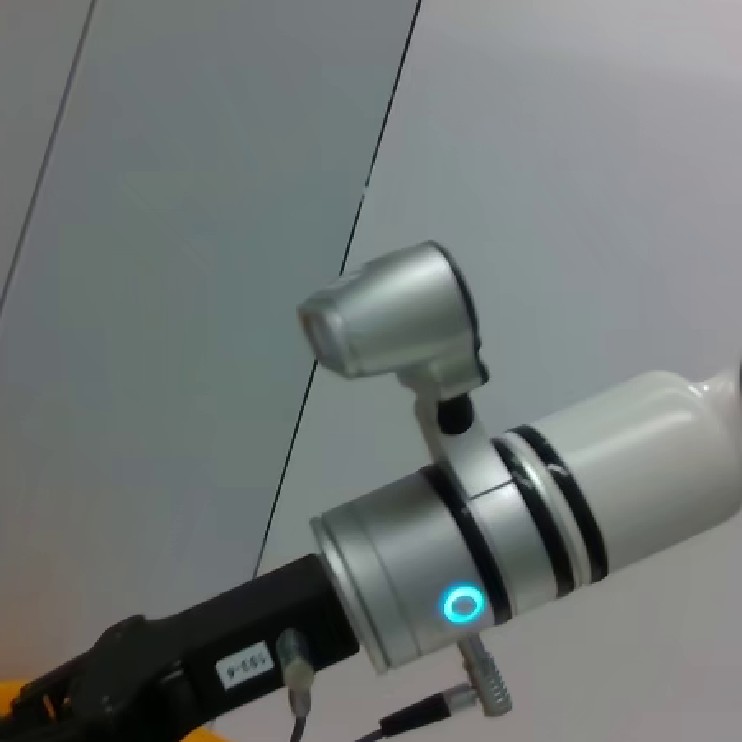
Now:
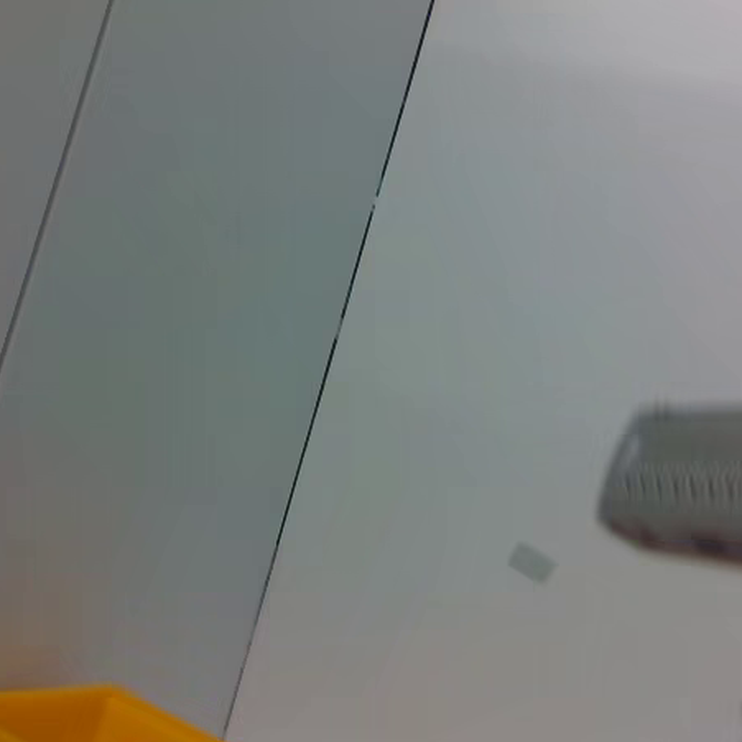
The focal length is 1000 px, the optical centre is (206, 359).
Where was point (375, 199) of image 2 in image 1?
[365, 189]
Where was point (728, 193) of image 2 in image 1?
[716, 184]
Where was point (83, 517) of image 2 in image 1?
[70, 508]
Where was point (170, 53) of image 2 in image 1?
[158, 42]
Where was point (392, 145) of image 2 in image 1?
[382, 136]
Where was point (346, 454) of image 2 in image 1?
[335, 445]
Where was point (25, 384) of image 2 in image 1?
[11, 374]
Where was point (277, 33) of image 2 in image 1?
[266, 22]
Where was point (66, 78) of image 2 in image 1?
[52, 66]
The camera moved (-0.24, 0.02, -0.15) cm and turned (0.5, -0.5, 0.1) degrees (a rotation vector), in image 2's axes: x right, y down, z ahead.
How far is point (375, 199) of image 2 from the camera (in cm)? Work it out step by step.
In image 1: (365, 189)
Lens distortion: small
Corrected for the turn = (365, 189) rotated by (-0.5, 0.5, -0.1) degrees = (373, 197)
Disparity in x = 373 - 375 = -2 px, too small to triangulate
Depth ≈ 85.4 cm
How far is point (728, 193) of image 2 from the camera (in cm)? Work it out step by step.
In image 1: (716, 184)
Lens distortion: small
Corrected for the turn = (716, 184) rotated by (-0.5, 0.5, -0.1) degrees = (726, 191)
Disparity in x = 726 - 728 = -2 px, too small to triangulate
Depth ≈ 73.4 cm
